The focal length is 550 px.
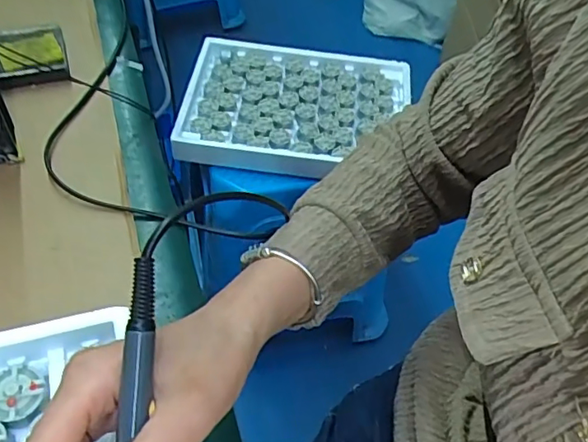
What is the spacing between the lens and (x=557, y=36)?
23.8 cm

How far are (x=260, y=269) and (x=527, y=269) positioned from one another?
14.6 cm

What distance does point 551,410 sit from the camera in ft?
0.763

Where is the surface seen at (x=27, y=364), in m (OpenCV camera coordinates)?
(-0.160, 0.086, 0.330)

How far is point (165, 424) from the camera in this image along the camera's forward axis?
0.728 feet

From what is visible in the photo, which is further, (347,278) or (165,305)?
(165,305)

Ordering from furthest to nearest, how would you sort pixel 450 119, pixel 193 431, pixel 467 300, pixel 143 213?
pixel 143 213 > pixel 450 119 > pixel 467 300 > pixel 193 431

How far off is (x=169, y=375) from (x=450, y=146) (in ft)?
0.731

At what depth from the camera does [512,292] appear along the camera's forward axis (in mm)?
242

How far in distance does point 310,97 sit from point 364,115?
0.091m

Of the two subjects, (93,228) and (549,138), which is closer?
(549,138)

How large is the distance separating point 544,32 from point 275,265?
0.180 m

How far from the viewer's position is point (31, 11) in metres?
0.592

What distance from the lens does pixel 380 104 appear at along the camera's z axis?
87.1 centimetres

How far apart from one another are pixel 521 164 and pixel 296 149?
0.562 meters

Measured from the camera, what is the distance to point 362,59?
3.033 feet

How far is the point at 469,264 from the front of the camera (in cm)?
27.2

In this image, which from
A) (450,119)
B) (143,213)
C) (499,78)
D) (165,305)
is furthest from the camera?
(143,213)

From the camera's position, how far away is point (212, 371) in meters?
0.251

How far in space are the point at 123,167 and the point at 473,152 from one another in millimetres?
287

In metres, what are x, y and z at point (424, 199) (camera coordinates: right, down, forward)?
(0.094, -0.016, 0.394)

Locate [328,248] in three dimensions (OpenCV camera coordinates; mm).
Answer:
(21, 17, 337)

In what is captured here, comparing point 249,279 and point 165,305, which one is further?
point 165,305
